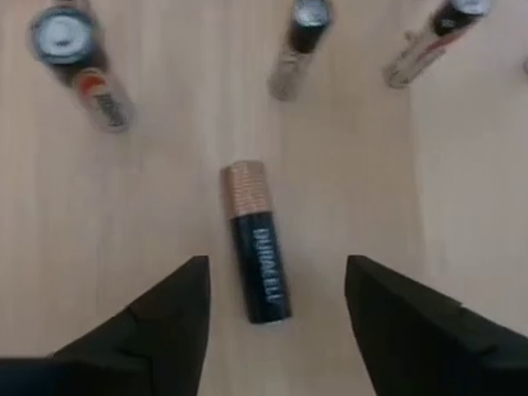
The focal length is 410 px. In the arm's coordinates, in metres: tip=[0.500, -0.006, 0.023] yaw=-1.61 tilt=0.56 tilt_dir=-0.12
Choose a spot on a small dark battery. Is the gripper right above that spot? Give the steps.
Small dark battery: at (253, 231)
Spot straight below the gripper: (277, 271)
Offset right in the image ≈ -0.006 m
Offset up in the image ≈ 0.011 m
Image right, in the arm's axes = (cos(yaw), sin(yaw)) = (cos(-1.61), sin(-1.61)) = (-0.039, -0.999)
Image up, in the arm's axes = (-sin(yaw), cos(yaw)) = (0.999, -0.039)
Move = offset right × image right + offset up × image up = -0.006 × (-0.039, -0.999) + 0.011 × (0.999, -0.039) = (0.011, 0.006) m
Goal = tip + move = (0.500, -0.006) + (0.011, 0.006) = (0.511, 0.000) m
Length of the move = √(0.011² + 0.006²) = 0.013 m
Lined up (within 0.02 m)? 0.013 < 0.02, so yes
